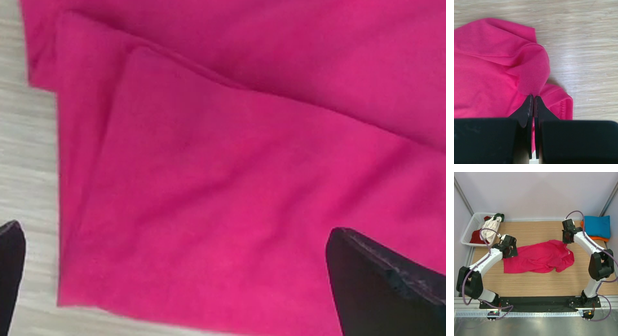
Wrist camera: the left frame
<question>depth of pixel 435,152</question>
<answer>The camera is 0.269 meters from pixel 435,152.</answer>
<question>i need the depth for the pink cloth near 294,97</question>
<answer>Its depth is about 0.263 meters.</answer>
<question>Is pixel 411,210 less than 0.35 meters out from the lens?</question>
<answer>yes</answer>
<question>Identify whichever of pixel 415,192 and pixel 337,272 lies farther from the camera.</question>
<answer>The farther one is pixel 415,192.</answer>
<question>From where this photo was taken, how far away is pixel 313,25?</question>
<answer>That's 0.256 meters.</answer>
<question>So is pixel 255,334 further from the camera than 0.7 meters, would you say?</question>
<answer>no</answer>
